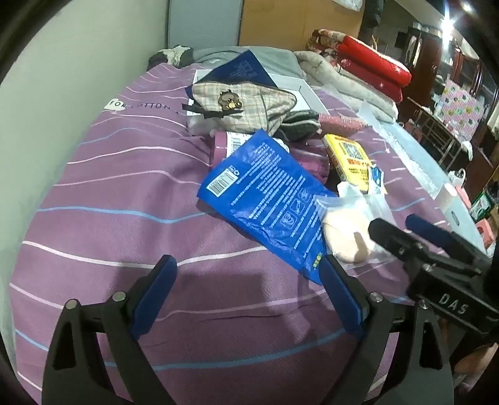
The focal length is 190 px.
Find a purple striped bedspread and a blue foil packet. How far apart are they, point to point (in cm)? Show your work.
Purple striped bedspread: at (124, 193), depth ≈ 14.8 cm
Blue foil packet: at (265, 199), depth ≈ 15.7 cm
Offset across the image ≈ 12.7 cm
Depth offset = 15.7 - 14.8 = 0.9 cm
Distance = sqrt(offset across the image^2 + depth offset^2) = sqrt(12.7^2 + 0.9^2) = 12.7 cm
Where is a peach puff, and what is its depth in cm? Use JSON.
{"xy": [343, 236], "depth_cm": 14.7}
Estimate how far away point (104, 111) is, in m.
0.231
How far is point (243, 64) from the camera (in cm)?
16.1
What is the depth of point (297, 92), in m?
0.413
